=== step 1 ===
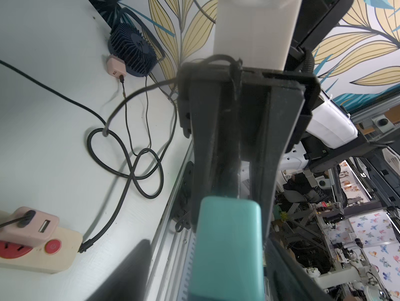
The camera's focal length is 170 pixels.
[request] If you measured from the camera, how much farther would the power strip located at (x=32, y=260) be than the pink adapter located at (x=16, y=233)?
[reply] 3.2cm.
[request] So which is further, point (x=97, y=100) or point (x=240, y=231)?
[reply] Point (x=97, y=100).
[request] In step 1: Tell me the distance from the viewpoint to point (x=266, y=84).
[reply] 9.8cm.
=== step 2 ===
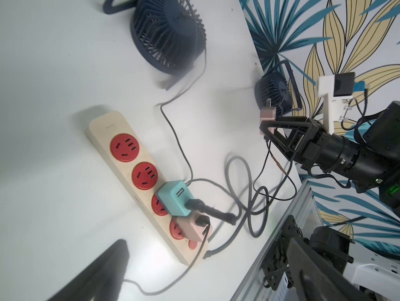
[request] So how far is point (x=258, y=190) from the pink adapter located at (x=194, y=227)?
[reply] 24.9cm.
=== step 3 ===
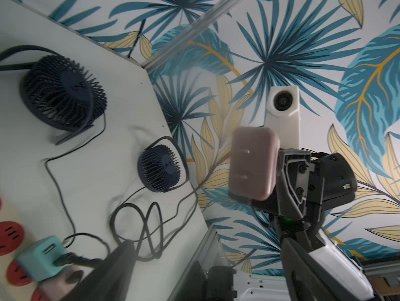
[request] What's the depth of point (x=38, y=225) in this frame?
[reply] 27.3cm.
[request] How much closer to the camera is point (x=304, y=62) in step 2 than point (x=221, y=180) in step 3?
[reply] 18.9cm.
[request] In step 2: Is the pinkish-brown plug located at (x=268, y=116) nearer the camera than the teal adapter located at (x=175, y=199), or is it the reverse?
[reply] The teal adapter.
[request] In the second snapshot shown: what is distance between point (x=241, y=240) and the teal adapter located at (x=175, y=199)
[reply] 24.1cm.
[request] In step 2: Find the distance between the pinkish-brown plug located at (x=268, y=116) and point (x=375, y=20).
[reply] 42.5cm.
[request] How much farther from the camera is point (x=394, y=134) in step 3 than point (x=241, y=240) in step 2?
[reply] 12.6cm.
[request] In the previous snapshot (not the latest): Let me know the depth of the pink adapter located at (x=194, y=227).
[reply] 22.1cm.
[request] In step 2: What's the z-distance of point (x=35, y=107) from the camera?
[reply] 20.7cm.
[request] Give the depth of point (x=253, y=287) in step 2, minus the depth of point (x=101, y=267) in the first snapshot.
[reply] 8.7cm.
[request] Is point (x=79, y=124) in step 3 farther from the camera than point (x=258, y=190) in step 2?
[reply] No.
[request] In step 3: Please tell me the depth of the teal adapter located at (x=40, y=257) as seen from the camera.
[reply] 20.7cm.
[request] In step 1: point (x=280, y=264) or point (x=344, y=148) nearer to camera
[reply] Point (x=280, y=264).
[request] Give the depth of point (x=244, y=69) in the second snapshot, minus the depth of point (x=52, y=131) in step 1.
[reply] 21.5cm.
